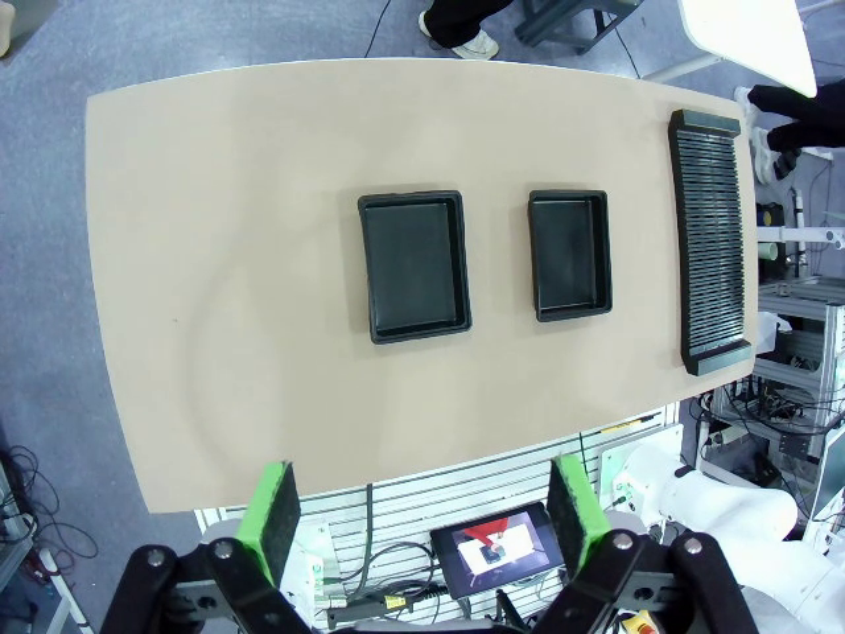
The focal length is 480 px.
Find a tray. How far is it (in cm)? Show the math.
Position in the image: (412, 230)
Edge pixels: (409, 194), (422, 337)
Size in pixels = √((422 − 409)² + (337 − 194)²) = 144 px
Physical size ≈ 18.9 cm
Distance = focal length × physical size ÷ size in pixels = 480 × 18.9 ÷ 144 = 63.0 cm
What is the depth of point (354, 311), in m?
0.627
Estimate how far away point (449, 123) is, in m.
0.623
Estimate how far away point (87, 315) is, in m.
1.267
